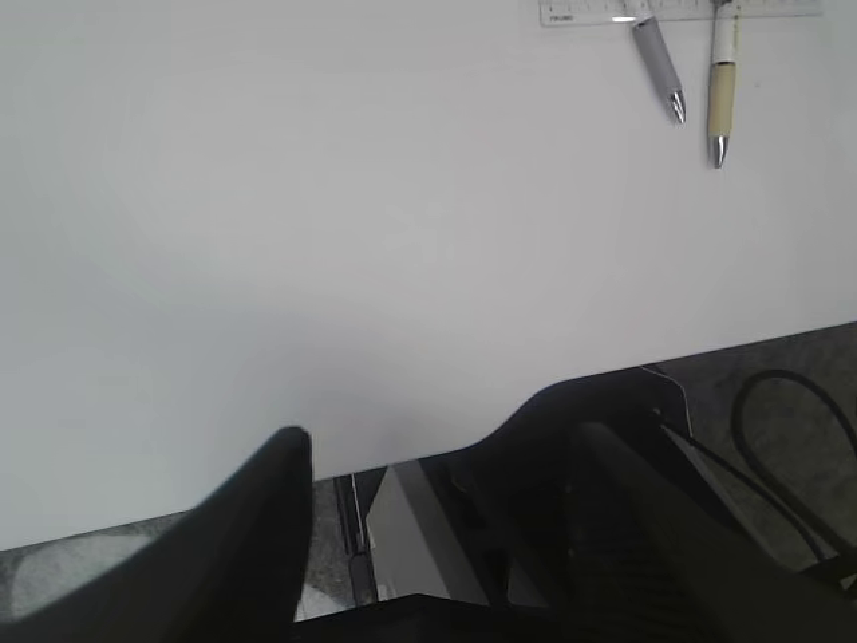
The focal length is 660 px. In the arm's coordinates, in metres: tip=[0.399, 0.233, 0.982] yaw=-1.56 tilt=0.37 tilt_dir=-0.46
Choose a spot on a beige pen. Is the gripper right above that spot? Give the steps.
Beige pen: at (725, 50)
Spot straight below the gripper: (361, 345)
Offset right in the image ≈ 0.191 m
Offset up in the image ≈ 0.156 m
Image right, in the arm's axes = (cos(yaw), sin(yaw)) = (cos(-1.56), sin(-1.56)) = (0.011, -1.000)
Image up, in the arm's axes = (-sin(yaw), cos(yaw)) = (1.000, 0.011)
Move = offset right * image right + offset up * image up = 0.191 * (0.011, -1.000) + 0.156 * (1.000, 0.011) = (0.158, -0.189) m
New position = tip + move = (0.399, 0.233) + (0.158, -0.189) = (0.557, 0.044) m
Distance to move = sqrt(0.158^2 + (-0.189)^2) = 0.246 m
Lined up (within 0.02 m)? 0.246 >= 0.02, so no
